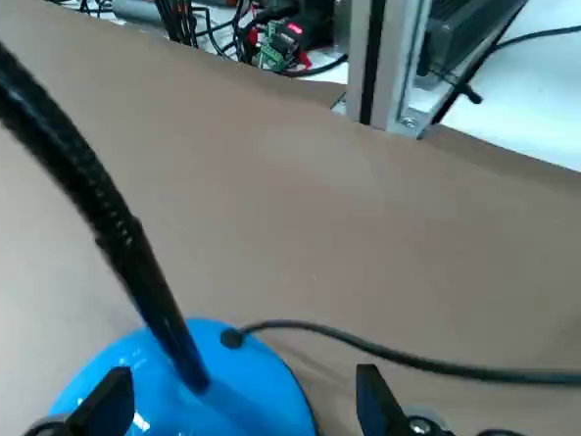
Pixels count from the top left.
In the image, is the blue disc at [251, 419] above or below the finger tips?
Below
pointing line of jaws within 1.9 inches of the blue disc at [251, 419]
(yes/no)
Yes
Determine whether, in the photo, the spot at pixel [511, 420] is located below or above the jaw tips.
Below
